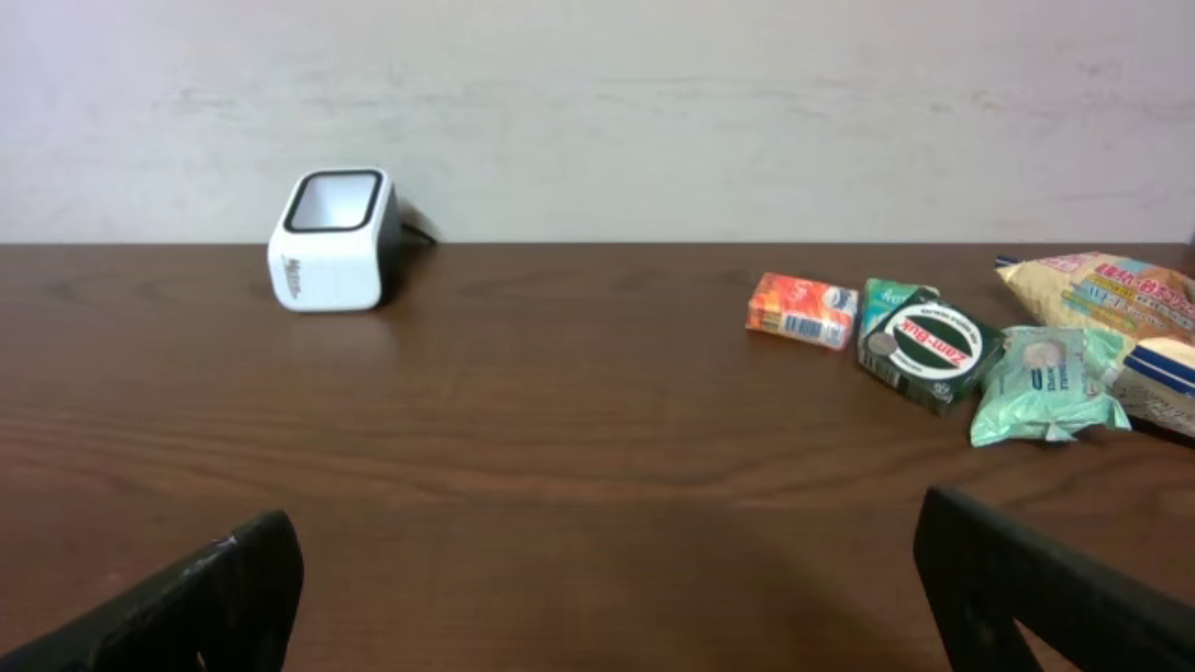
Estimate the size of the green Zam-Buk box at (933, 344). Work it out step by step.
Actual size ≈ 6.4 cm
Endpoints: (901, 391), (957, 311)
Size in pixels = √((957 − 901)² + (391 − 311)²) = 98 px
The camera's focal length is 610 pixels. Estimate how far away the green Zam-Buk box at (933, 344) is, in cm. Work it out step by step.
Depth = focal length × actual size ÷ size in pixels = 610 × 6.4 ÷ 98 = 39.8 cm
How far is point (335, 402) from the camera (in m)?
0.403
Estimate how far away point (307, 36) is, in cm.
53.5
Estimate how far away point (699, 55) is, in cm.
53.0
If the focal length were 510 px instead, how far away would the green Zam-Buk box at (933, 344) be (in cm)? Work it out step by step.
Depth = focal length × actual size ÷ size in pixels = 510 × 6.4 ÷ 98 = 33.3 cm
